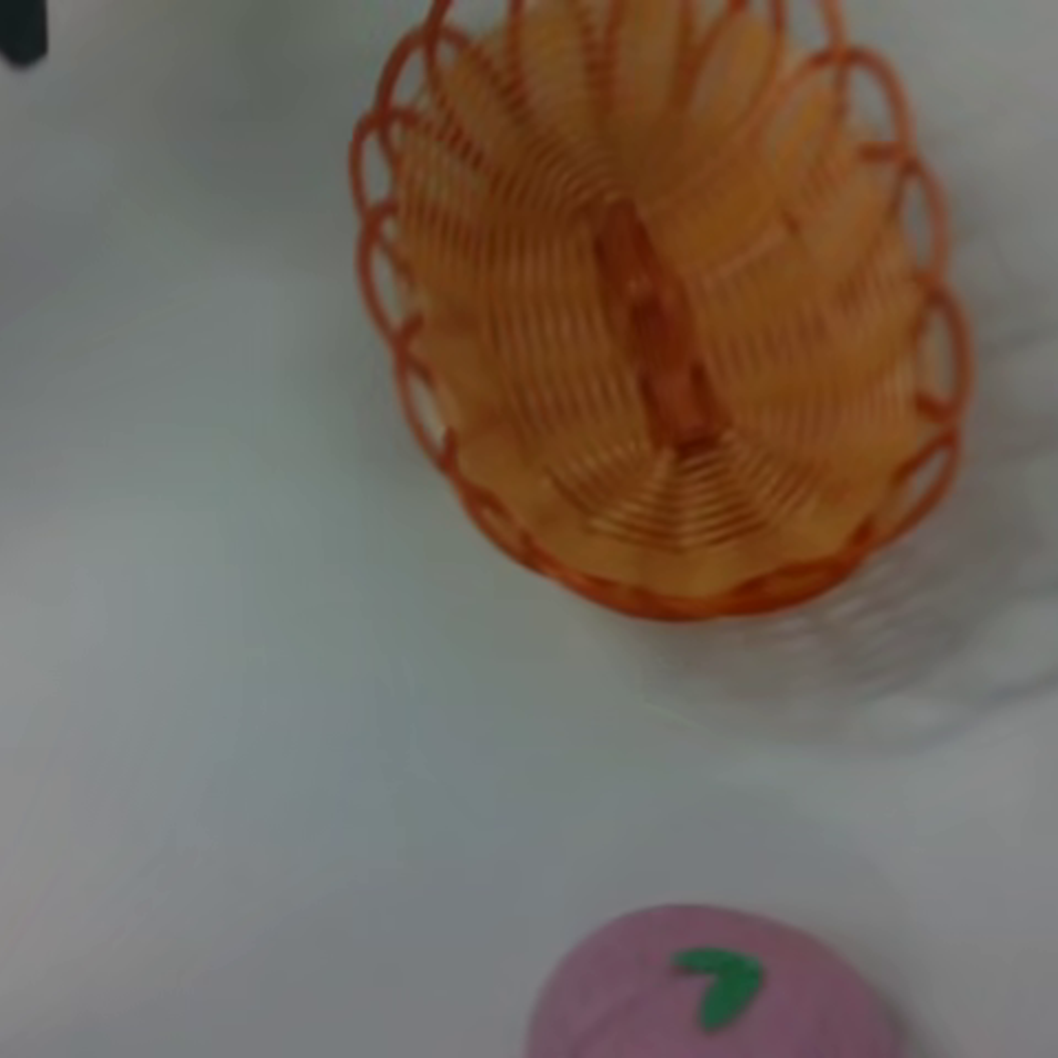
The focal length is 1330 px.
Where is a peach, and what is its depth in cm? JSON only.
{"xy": [715, 1003], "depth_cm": 24.6}
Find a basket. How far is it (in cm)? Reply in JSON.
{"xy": [660, 309], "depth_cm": 32.2}
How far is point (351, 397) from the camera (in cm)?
33.2
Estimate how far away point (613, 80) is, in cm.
33.8
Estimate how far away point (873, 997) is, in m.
0.257
